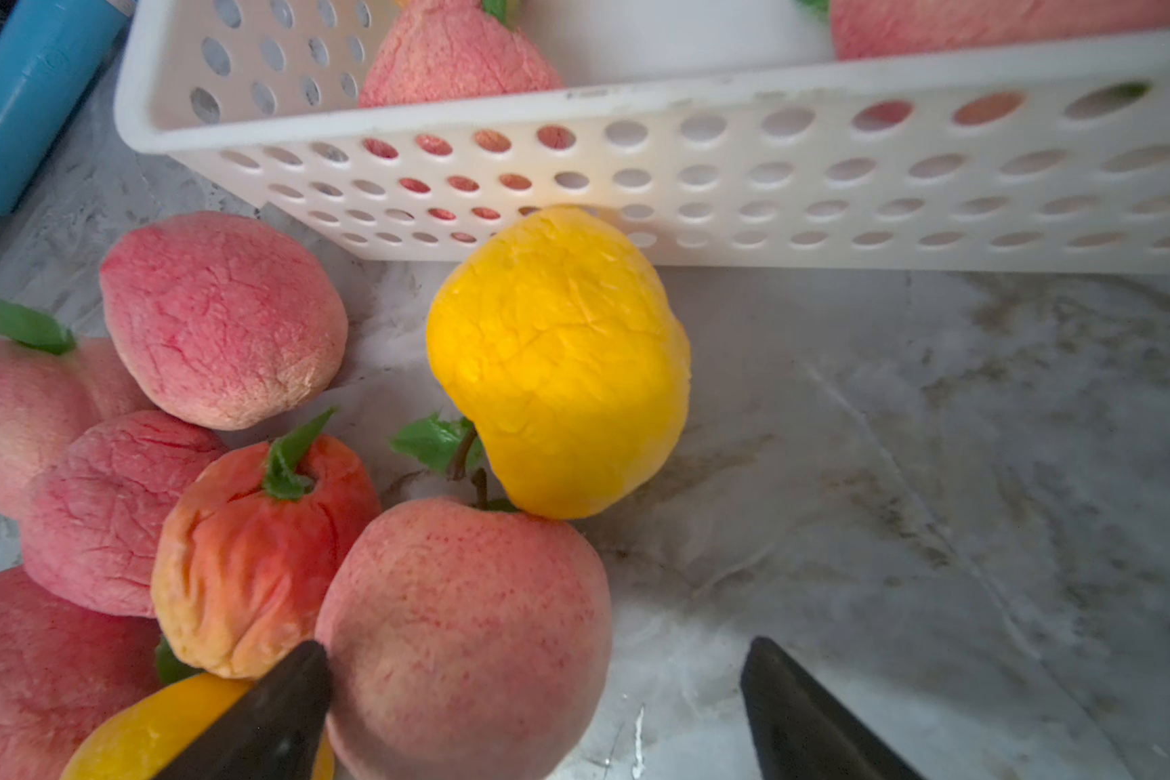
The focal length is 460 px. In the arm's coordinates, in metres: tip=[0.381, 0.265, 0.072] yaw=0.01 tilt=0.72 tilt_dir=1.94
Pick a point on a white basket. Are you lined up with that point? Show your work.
White basket: pixel (743, 165)
Where the gripper would land if lowered straight down: (540, 664)
Offset right in the picture ≈ 0.046 m
Offset up in the picture ≈ 0.092 m
Picture right, in the arm's axes = (cos(yaw), sin(yaw)) = (cos(0.01), sin(0.01)) = (1.000, 0.010)
Picture up, in the arm's axes = (-sin(yaw), cos(yaw)) = (-0.010, 1.000)
Move = offset right * picture right + offset up * picture up = 0.046 * (1.000, 0.010) + 0.092 * (-0.010, 1.000) = (0.045, 0.092) m
Target = tip + move = (0.381, 0.265) + (0.045, 0.092) = (0.426, 0.357) m
Distance to move = sqrt(0.045^2 + 0.092^2) = 0.102 m
Lined up (within 0.02 m)? 0.102 >= 0.02, so no
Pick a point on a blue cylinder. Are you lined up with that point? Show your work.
Blue cylinder: pixel (56, 38)
Where the gripper would land if lowered straight down: (540, 664)
Offset right in the picture ≈ -0.269 m
Offset up in the picture ≈ 0.251 m
Picture right, in the arm's axes = (cos(yaw), sin(yaw)) = (cos(0.01), sin(0.01)) = (1.000, 0.010)
Picture up, in the arm's axes = (-sin(yaw), cos(yaw)) = (-0.010, 1.000)
Move = offset right * picture right + offset up * picture up = -0.269 * (1.000, 0.010) + 0.251 * (-0.010, 1.000) = (-0.272, 0.248) m
Target = tip + move = (0.381, 0.265) + (-0.272, 0.248) = (0.109, 0.513) m
Distance to move = sqrt((-0.272)^2 + 0.248^2) = 0.368 m
Lined up (within 0.02 m)? 0.368 >= 0.02, so no
